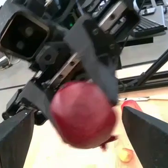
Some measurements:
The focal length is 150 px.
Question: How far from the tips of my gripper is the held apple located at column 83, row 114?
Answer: 1.9 centimetres.

